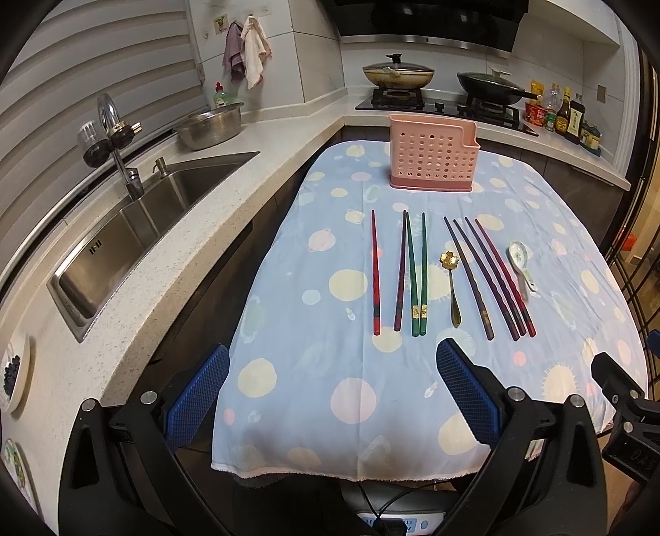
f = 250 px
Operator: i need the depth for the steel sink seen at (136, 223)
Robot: 0.591 meters.
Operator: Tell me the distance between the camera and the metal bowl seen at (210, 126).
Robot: 0.679 meters.
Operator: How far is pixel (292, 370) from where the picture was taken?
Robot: 0.256 meters.
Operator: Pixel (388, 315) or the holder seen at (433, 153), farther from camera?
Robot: The holder seen at (433, 153).
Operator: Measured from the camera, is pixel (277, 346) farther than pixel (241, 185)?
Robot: No.
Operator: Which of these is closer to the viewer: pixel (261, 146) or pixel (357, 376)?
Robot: Pixel (357, 376).
